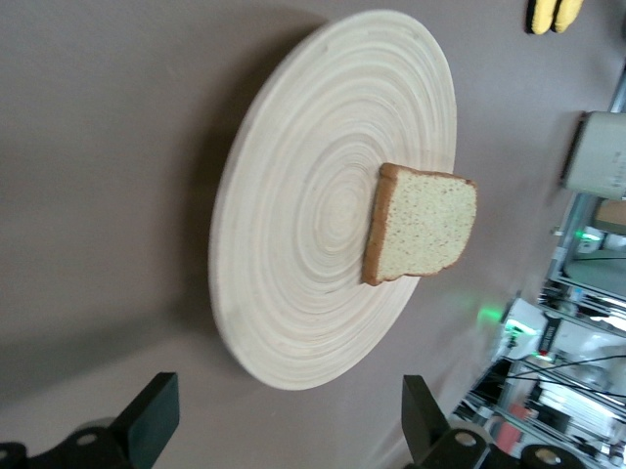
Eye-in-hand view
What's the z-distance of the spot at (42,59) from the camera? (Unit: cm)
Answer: It's about 15.0 cm away.
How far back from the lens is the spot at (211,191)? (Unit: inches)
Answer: I'd estimate 9.1 in.
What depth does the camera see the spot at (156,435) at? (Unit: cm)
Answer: About 12.9 cm.
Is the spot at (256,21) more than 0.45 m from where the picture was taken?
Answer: No
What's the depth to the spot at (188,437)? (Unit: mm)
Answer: Looks like 281 mm.
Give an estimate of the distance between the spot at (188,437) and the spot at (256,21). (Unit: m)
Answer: 0.288 m or so.
